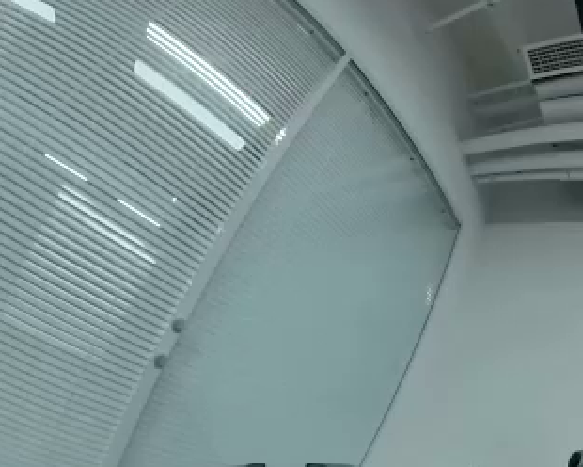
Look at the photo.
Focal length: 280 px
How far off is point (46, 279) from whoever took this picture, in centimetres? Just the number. 59.3
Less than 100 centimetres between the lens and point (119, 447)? Yes
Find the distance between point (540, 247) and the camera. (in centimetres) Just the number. 154.8
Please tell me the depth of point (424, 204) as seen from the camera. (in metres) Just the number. 1.541
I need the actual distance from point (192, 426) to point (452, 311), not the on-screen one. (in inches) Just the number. 64.0
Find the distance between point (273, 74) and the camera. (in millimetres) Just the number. 1062
